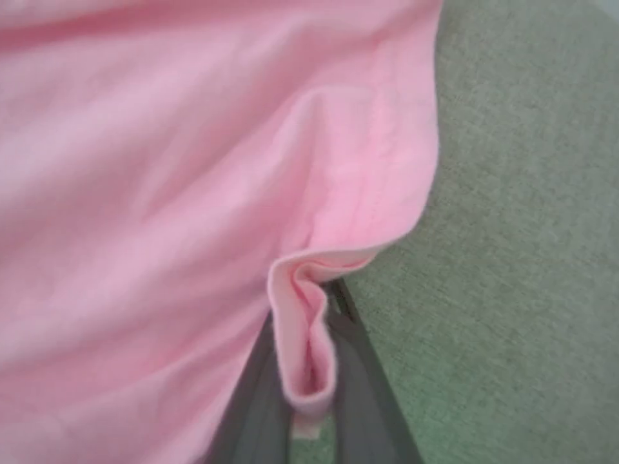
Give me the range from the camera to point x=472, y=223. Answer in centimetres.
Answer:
11.0 centimetres.
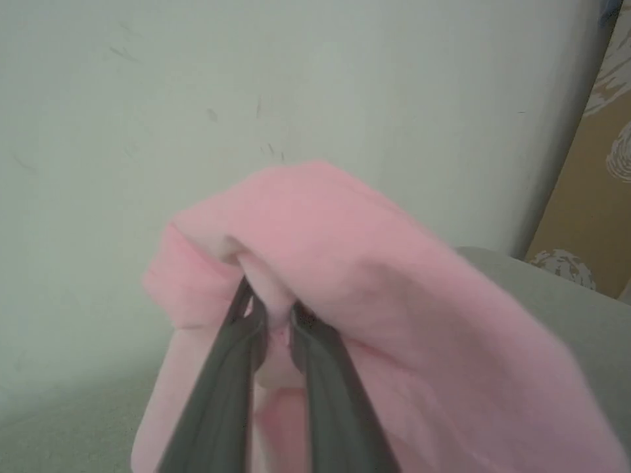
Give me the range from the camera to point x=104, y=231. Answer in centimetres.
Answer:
35.9 centimetres.
